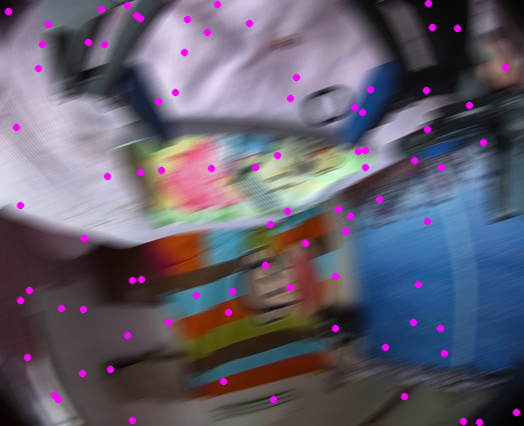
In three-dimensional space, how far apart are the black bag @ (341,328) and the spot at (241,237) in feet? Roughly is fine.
3 feet.
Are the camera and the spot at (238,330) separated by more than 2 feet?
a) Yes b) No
a) Yes
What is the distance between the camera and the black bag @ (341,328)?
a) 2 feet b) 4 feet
b) 4 feet
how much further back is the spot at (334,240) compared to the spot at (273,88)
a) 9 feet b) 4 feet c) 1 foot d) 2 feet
b) 4 feet
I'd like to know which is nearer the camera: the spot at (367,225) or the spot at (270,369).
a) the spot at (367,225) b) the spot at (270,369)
a) the spot at (367,225)
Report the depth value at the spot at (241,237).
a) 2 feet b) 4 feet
b) 4 feet
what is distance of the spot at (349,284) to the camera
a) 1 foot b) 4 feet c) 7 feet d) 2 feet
b) 4 feet
